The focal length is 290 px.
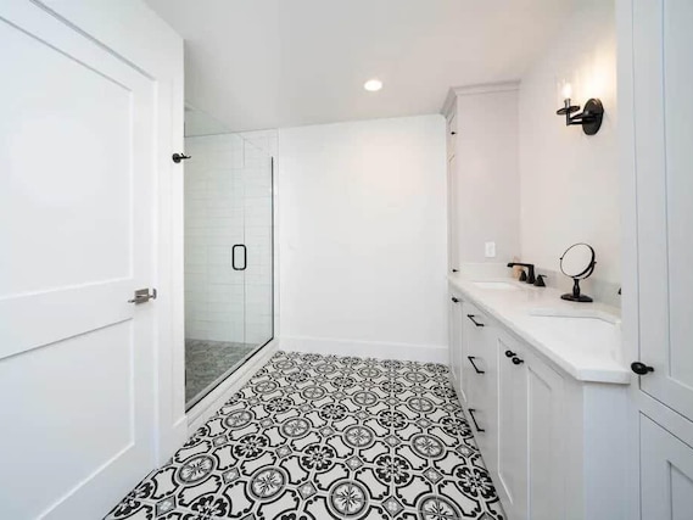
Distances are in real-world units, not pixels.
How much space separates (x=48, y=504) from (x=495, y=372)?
6.10 feet

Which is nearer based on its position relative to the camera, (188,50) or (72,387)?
(72,387)

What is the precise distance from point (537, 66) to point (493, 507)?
8.70 ft

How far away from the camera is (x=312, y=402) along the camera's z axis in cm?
216

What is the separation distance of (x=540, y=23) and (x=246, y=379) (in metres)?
3.22

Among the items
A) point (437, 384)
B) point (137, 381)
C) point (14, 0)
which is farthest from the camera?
point (437, 384)

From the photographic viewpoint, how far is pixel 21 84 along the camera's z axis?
38.5 inches

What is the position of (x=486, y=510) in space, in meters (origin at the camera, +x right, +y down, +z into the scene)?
(0.62, 1.11, 1.30)

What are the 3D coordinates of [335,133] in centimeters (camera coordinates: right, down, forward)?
(-12, -135, 309)

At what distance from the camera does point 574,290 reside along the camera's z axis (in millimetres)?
1531

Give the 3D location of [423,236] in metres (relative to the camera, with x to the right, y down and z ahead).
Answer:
(0.78, -0.24, 2.98)

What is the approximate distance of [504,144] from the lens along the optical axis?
2371 millimetres

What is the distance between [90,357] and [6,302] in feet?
1.30

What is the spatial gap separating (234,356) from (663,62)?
3.01m

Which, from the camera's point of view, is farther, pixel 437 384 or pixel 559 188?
pixel 437 384

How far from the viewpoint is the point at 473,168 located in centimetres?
241

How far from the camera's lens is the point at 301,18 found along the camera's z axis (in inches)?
63.6

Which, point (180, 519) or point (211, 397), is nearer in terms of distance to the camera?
point (180, 519)

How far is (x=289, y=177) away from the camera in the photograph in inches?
126

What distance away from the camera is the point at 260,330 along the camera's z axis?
312cm

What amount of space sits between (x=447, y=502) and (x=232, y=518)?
3.16 ft

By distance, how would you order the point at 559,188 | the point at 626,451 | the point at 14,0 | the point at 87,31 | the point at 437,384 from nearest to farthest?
the point at 626,451, the point at 14,0, the point at 87,31, the point at 559,188, the point at 437,384

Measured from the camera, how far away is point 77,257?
117 cm
